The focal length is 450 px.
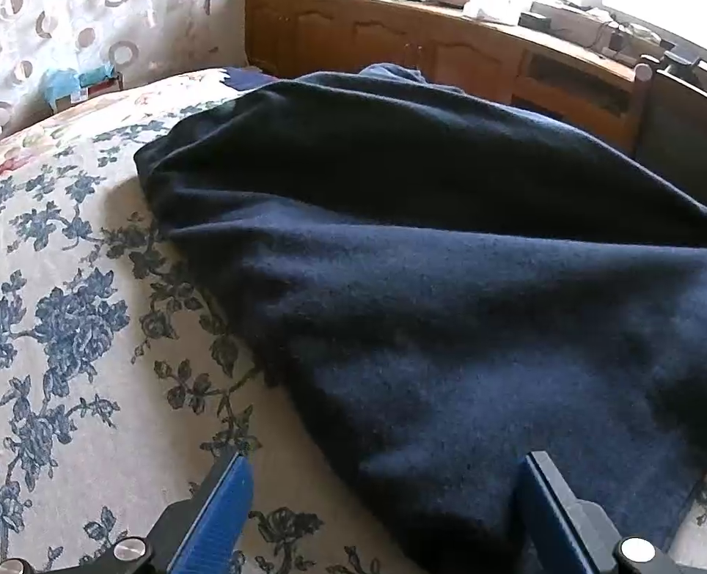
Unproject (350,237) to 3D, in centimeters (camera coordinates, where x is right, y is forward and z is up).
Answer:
(-0.1, 17.2, 1.9)

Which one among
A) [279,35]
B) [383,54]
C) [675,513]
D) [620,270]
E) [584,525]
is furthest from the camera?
[279,35]

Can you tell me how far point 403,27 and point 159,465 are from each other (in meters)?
1.56

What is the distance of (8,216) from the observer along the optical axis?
24.2 cm

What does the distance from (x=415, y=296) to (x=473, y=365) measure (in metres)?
0.03

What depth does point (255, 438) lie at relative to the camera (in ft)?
0.49

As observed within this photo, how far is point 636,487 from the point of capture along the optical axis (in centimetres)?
11.4

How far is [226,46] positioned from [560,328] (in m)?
2.19

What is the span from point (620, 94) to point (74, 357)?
4.217 ft

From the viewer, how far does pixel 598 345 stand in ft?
0.47

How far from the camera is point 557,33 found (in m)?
1.29

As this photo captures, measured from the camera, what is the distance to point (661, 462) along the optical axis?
0.12 m

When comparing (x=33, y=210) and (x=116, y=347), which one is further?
(x=33, y=210)

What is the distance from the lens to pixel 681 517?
0.394ft

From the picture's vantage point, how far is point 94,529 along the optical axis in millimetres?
116

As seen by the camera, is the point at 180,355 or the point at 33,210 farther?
the point at 33,210

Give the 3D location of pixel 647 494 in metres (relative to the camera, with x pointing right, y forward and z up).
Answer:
(0.095, 0.114, -0.064)

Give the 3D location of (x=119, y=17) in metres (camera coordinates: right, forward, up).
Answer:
(-0.975, 1.484, 1.157)

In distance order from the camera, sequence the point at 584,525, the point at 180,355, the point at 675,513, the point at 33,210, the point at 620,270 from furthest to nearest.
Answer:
the point at 33,210 > the point at 180,355 > the point at 620,270 > the point at 675,513 > the point at 584,525

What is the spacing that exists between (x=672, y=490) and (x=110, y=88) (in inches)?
75.03

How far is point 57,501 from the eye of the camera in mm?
121
